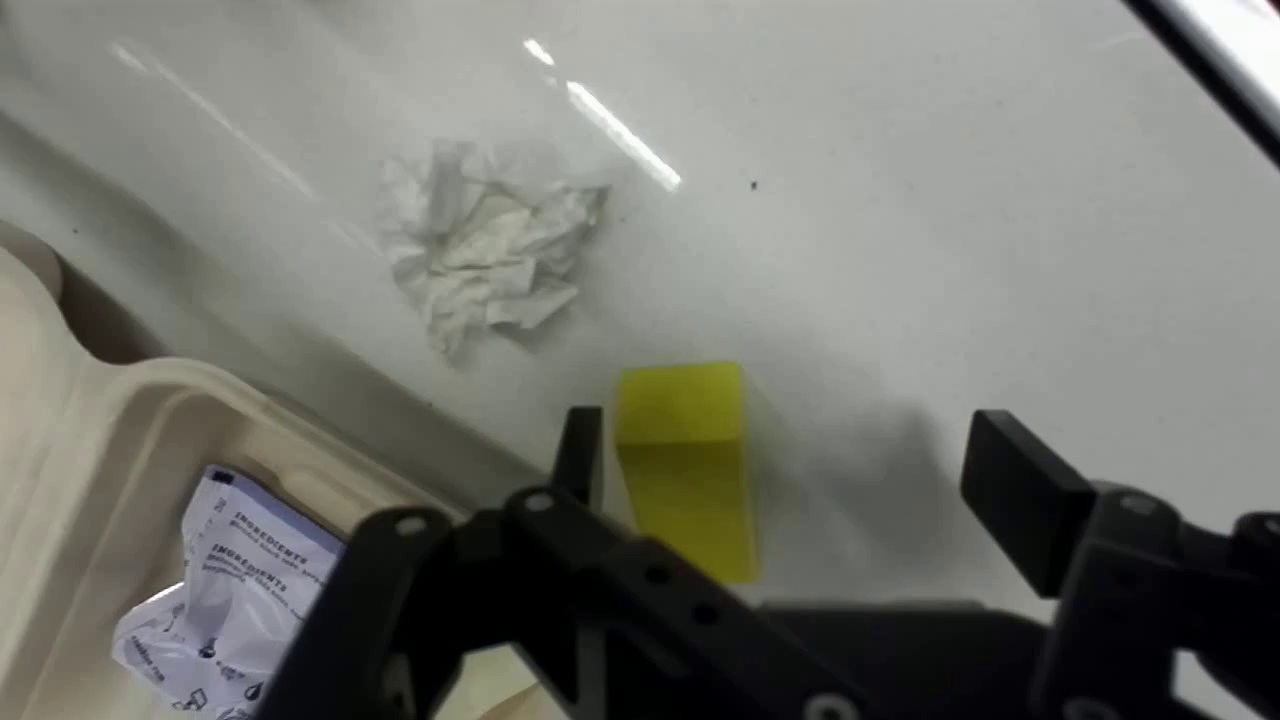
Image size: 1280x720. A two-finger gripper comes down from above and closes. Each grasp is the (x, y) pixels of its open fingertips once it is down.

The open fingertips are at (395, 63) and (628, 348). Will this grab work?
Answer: Yes

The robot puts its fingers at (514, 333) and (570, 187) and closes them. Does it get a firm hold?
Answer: No

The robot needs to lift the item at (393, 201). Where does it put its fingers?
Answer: [[403, 107], [570, 351]]

